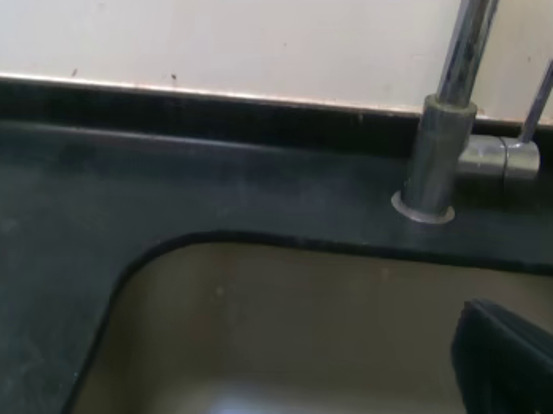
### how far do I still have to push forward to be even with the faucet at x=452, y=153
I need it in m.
~0.252 m

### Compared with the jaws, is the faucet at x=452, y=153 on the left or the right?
right

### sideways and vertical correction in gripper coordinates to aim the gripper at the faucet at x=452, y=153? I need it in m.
0.170 m right; 0.109 m down

